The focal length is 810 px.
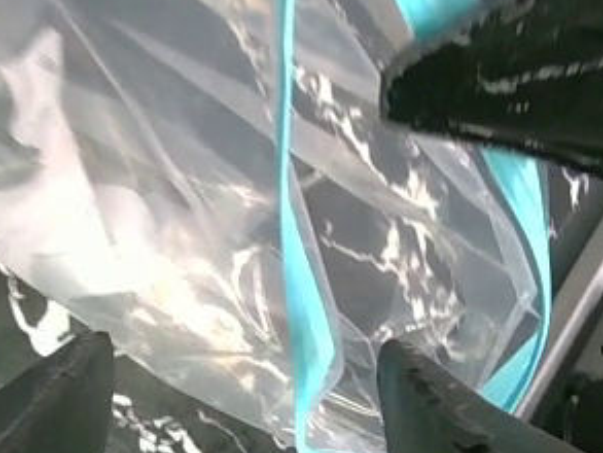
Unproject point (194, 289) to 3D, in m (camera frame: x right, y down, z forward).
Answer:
(-0.045, 0.027, 0.337)

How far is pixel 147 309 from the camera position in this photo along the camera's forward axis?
0.32m

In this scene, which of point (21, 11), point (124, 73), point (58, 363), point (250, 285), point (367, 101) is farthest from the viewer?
point (367, 101)

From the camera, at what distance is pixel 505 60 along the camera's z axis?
13.4 centimetres

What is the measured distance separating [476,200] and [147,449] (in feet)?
0.79

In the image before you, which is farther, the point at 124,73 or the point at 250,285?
the point at 250,285

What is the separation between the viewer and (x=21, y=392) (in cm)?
10.8

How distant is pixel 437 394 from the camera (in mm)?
113

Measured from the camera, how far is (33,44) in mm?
307

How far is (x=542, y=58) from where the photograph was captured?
133 millimetres

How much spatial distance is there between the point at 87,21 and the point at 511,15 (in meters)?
0.23

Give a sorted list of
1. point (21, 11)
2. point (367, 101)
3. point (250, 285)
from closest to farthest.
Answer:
point (21, 11) < point (250, 285) < point (367, 101)

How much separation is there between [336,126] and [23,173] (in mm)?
162

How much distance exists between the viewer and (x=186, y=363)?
0.33 m

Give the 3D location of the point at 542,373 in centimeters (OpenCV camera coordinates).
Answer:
(14.0, 8.6, 47.5)

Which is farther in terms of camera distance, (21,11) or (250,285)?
(250,285)

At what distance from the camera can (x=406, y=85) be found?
0.14 meters

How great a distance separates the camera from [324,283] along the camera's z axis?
378mm

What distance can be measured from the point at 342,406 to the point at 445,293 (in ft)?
0.31

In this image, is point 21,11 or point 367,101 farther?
point 367,101

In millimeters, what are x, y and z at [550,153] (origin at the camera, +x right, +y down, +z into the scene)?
(43, -12, 141)

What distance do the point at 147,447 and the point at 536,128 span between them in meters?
0.23

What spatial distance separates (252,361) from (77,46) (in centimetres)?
15.1
